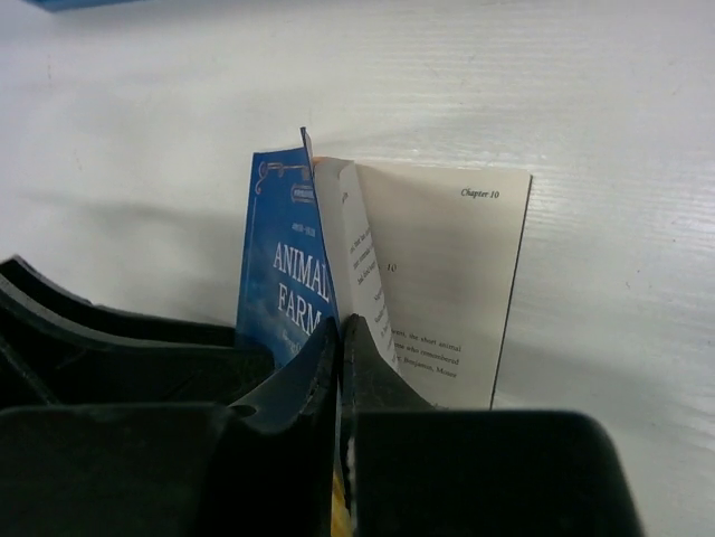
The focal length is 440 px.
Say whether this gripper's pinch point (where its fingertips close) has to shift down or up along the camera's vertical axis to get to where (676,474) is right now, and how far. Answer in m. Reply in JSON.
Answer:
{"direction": "down", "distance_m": 0.053}

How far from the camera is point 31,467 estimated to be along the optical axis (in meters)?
0.031

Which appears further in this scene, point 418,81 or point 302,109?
point 302,109

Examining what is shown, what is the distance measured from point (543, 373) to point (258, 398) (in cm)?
13.2

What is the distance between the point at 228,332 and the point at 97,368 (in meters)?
0.056

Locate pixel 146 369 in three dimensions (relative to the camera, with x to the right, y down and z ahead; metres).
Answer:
(-0.087, 0.040, 0.179)

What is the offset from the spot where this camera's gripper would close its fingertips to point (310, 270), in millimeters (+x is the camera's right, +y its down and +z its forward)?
(-13, -20, 9)

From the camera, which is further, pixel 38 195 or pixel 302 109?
pixel 38 195

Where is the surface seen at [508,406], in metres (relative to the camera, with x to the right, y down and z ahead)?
(0.062, 0.056, 0.183)

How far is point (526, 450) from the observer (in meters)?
0.032

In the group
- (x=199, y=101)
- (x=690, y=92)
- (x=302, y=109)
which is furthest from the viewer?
(x=199, y=101)

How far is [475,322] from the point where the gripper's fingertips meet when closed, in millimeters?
67

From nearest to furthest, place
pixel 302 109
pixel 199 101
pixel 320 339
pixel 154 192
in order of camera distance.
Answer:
pixel 320 339
pixel 302 109
pixel 199 101
pixel 154 192

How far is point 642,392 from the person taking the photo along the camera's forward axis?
0.520 feet

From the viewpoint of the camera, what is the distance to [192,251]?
27.5 cm

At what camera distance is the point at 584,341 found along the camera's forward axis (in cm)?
16.7

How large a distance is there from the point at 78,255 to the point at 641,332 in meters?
0.374

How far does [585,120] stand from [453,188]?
0.056 metres

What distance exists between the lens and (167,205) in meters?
0.286

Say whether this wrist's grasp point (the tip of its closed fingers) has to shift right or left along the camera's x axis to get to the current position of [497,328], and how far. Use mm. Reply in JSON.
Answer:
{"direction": "right", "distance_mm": 63}

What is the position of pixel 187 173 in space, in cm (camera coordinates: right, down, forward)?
(-10.8, -6.1, 27.4)

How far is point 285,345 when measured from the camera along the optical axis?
181 millimetres

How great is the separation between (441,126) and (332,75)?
2.58 inches

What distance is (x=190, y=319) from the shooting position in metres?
0.278

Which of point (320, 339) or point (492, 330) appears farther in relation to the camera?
point (492, 330)

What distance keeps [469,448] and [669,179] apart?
0.162m

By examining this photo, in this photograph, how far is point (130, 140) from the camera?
30.3 centimetres
